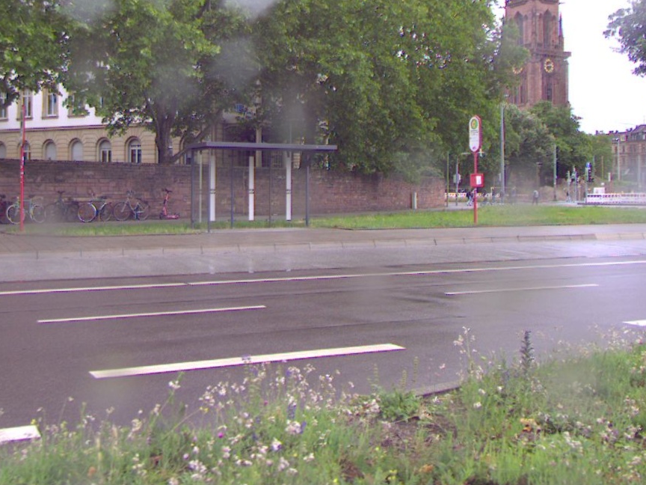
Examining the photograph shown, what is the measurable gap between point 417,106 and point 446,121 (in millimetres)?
4518

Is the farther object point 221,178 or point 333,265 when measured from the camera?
point 221,178

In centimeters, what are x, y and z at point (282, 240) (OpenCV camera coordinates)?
(-106, -4, 1913)

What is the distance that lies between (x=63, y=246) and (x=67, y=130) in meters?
44.7

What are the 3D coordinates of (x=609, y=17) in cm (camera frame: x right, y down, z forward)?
(1423, -1100, 3943)

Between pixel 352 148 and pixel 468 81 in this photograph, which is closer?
pixel 352 148

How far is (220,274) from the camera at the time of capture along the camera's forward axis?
1299cm

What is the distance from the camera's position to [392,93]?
139ft

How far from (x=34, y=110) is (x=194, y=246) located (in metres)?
47.2

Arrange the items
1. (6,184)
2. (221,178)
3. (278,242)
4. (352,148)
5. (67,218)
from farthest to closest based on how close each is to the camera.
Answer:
(352,148) → (221,178) → (6,184) → (67,218) → (278,242)

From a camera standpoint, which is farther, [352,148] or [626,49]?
[352,148]

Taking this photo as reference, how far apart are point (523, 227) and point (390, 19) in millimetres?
11933

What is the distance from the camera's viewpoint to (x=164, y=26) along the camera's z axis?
69.6ft

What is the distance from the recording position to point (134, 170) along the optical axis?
2929cm

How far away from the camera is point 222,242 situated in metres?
18.3

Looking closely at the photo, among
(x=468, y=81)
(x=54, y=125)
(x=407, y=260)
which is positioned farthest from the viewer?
(x=54, y=125)

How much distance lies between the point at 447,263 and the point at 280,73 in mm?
19894

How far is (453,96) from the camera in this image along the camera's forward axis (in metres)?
46.4

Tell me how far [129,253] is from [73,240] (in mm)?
1447

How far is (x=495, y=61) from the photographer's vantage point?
50.1 meters

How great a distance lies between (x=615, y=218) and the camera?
28.5m

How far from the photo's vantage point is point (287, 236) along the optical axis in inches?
758

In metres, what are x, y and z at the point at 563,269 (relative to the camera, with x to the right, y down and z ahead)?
(4.25, 0.43, 14.45)
